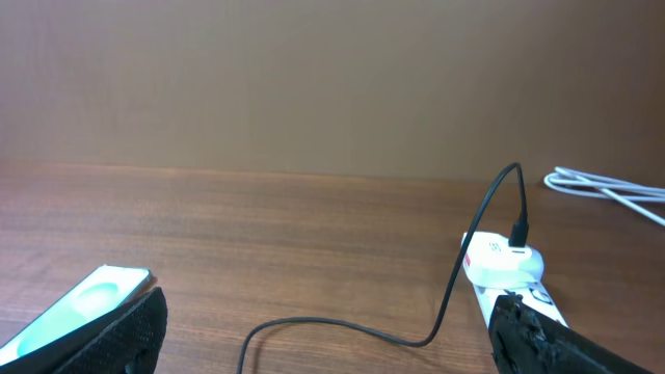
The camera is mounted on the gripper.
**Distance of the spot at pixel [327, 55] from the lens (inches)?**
Approximately 21.9 inches.

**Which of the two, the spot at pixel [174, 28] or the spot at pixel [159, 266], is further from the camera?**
The spot at pixel [174, 28].

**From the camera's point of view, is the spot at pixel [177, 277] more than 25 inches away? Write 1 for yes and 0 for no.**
0

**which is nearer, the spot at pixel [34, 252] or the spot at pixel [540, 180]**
The spot at pixel [34, 252].

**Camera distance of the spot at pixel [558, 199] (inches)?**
Approximately 22.1 inches.

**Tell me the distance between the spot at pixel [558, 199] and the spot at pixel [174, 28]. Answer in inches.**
Approximately 27.9 inches.

